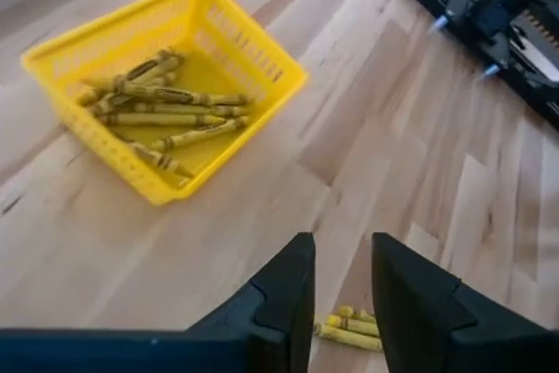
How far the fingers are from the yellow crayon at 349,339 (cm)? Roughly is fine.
21 centimetres
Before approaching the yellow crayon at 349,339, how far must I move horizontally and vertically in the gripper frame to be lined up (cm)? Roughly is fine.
2 centimetres right; 15 centimetres down
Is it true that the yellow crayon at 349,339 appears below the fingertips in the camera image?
yes
